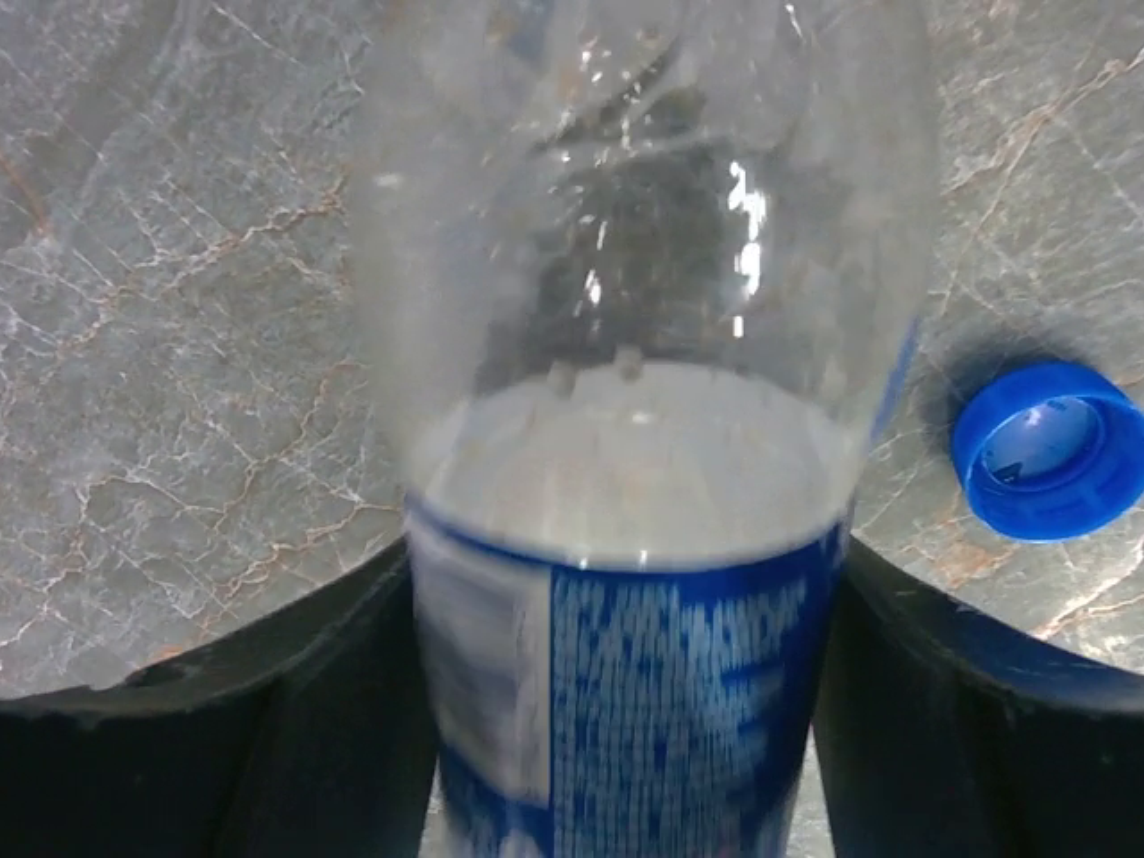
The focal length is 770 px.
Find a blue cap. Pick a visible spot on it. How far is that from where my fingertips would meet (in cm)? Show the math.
Where the fingertips would meet: pixel (627, 528), depth: about 14.9 cm
Blue cap: pixel (1053, 437), depth: about 13.7 cm
Ahead = object depth - fingertip depth = 13.7 - 14.9 = -1.2 cm
Right of the fingertips: about 7.6 cm
Down from the fingertips: about -1.8 cm
Total distance = sqrt(ahead^2 + right^2 + down^2) = sqrt((-1.2)^2 + 7.6^2 + (-1.8)^2) = 7.9 cm
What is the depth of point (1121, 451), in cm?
13.0
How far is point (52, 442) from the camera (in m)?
0.16
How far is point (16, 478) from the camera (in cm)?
16.7
